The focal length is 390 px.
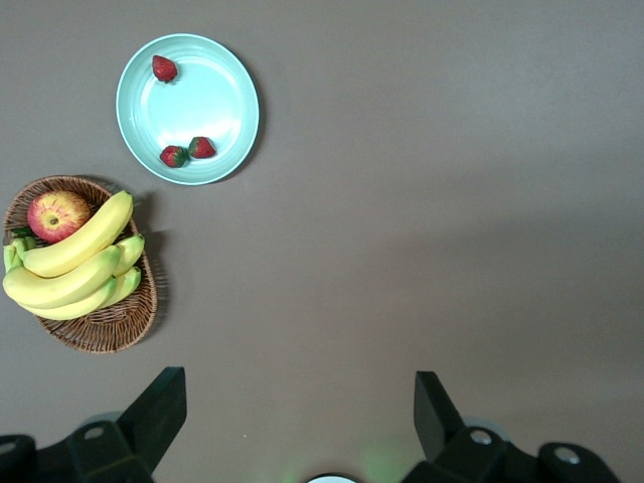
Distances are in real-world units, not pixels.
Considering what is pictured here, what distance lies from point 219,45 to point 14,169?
1.201 feet

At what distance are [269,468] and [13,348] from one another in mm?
480

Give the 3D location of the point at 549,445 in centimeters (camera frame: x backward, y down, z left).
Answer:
(-10.0, 5.1, -5.8)

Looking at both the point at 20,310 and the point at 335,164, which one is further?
the point at 20,310

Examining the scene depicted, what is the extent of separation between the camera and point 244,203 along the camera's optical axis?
1.912ft

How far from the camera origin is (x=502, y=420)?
2.147ft

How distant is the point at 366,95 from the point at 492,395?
0.52 meters

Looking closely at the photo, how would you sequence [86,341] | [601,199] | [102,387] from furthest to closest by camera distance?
[102,387] → [86,341] → [601,199]

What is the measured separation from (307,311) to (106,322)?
0.33 metres

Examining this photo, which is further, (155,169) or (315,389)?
(315,389)

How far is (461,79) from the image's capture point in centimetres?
53.7

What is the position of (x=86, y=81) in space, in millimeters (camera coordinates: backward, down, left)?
(-549, -234, 340)

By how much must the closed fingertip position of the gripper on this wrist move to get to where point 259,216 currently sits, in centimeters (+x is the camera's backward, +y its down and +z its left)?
(-42.2, -10.6, 8.9)

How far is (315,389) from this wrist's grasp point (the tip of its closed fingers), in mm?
518

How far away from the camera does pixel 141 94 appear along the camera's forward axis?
0.54 metres

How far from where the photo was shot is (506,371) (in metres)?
0.63

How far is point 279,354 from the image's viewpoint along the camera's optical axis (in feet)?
2.09

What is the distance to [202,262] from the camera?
1.985ft

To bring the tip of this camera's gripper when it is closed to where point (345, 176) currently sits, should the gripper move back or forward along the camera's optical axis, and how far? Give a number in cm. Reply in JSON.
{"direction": "forward", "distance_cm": 40.6}

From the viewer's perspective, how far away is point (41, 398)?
66.9 centimetres

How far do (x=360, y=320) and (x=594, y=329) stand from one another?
372mm

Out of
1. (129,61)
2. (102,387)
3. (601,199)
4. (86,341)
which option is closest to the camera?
(129,61)

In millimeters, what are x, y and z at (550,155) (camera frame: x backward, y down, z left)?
(-558, -130, -326)

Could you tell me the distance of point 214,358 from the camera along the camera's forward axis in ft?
2.11

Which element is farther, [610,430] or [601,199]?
[610,430]

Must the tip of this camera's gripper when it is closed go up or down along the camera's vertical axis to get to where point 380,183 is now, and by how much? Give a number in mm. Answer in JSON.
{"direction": "up", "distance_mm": 153}

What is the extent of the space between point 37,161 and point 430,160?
580 millimetres
